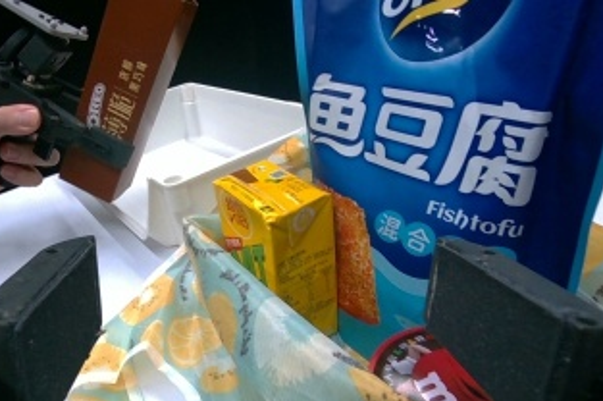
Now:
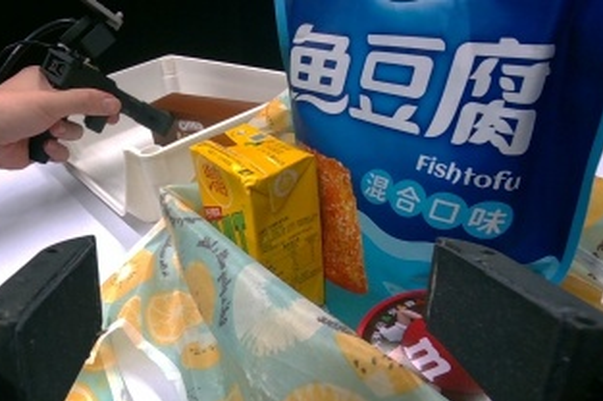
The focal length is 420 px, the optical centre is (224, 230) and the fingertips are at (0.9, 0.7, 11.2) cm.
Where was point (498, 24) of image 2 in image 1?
[502, 88]
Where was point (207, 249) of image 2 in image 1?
[229, 282]
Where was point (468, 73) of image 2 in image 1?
[474, 130]
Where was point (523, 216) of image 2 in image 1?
[525, 260]
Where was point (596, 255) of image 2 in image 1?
[595, 299]
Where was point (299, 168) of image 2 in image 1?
[316, 206]
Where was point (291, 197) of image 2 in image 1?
[309, 232]
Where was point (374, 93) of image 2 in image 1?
[388, 141]
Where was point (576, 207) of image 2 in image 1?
[575, 254]
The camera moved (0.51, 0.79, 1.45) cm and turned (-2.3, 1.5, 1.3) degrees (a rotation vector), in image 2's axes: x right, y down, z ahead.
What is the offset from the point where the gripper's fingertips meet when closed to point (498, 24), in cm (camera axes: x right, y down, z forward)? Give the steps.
In image 1: (502, 88)
Lens distortion: small
Corrected for the turn = (502, 88) rotated by (2.3, -1.5, -1.3) degrees = (487, 65)
Disparity in y = 65 - 24 = 41 px
Pixels from centre = 65 - 230 = -165 px
Depth = (focal length × move down - pixels from centre × move ahead) / disparity = (420 × 0.79 - (-165) × 1.45) / 41 = (331.8 - (-239.25)) / 41 = 571.05 / 41 = 13.9 cm
Right of the camera = (x - centre x) × depth / focal length = (498 - 224) × 13.9 / 420 = 9.1 cm
Down from the camera = (y - centre y) × depth / focal length = (24 - 230) × 13.9 / 420 = -6.8 cm
From the fingertips = (right, down, depth) - fingertips = (9.1, -6.8, 13.9) - (0.9, 0.7, 11.2) = (8.2, -7.5, 2.7) cm
Between the fingers? no
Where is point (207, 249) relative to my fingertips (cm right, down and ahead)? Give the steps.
In image 1: (229, 282)
Lens distortion: small
Corrected for the turn = (229, 282) rotated by (2.3, -1.5, -1.3) degrees = (219, 265)
Disparity in y = 265 - 249 = 16 px
Pixels from centre = 265 - 230 = 35 px
Depth = (focal length × move down - pixels from centre × move ahead) / disparity = (420 × 0.79 - 35 × 1.45) / 16 = (331.8 - 50.75) / 16 = 281.05 / 16 = 17.6 cm
Right of the camera = (x - centre x) × depth / focal length = (207 - 224) × 17.6 / 420 = -0.7 cm
Down from the camera = (y - centre y) × depth / focal length = (249 - 230) × 17.6 / 420 = 0.8 cm
From the fingertips = (right, down, depth) - fingertips = (-0.7, 0.8, 17.6) - (0.9, 0.7, 11.2) = (-1.6, 0.1, 6.4) cm
Between the fingers? no
